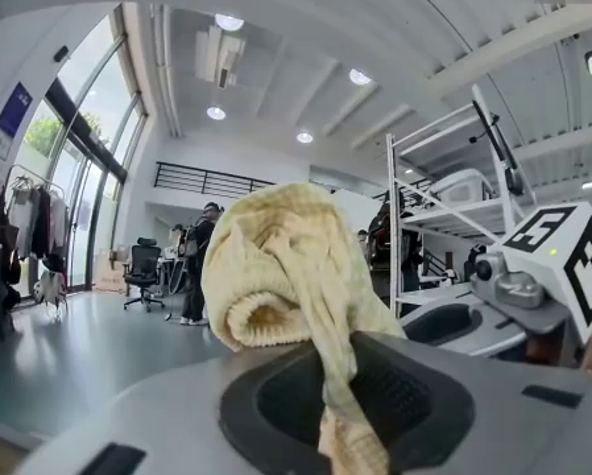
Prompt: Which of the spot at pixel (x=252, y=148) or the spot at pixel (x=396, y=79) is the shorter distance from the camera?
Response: spot at pixel (x=396, y=79)

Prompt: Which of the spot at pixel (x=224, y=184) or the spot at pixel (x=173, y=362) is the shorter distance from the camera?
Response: spot at pixel (x=173, y=362)

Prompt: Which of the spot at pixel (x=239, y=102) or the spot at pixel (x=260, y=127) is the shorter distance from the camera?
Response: spot at pixel (x=239, y=102)

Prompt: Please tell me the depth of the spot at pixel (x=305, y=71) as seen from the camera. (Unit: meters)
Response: 4.33

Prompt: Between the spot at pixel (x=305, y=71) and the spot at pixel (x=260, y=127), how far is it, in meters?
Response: 2.94

